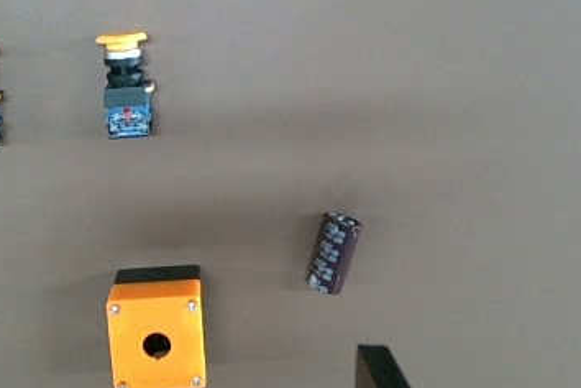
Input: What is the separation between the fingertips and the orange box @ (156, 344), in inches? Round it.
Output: 14
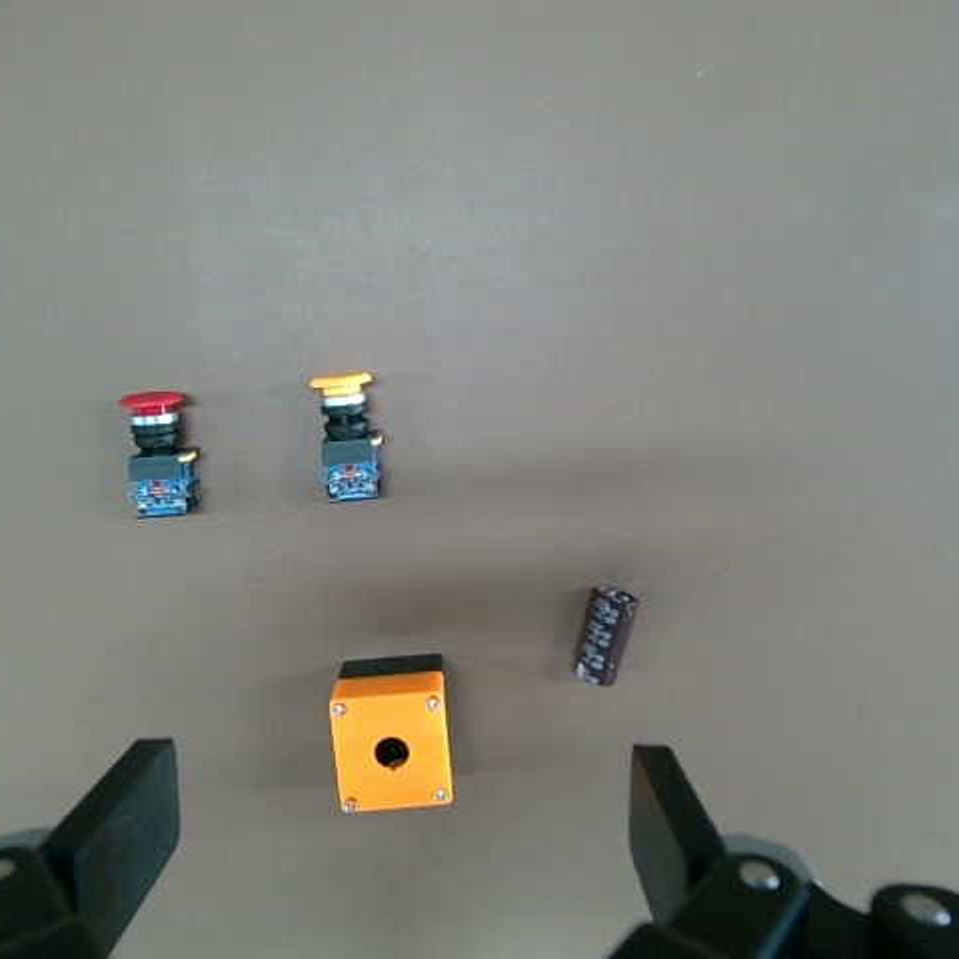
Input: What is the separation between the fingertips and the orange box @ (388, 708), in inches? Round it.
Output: 13
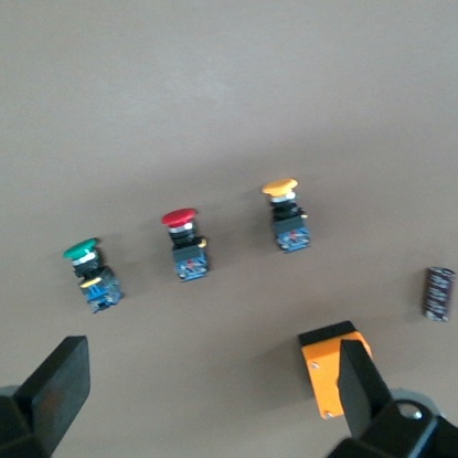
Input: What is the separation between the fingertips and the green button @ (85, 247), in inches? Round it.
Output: 14
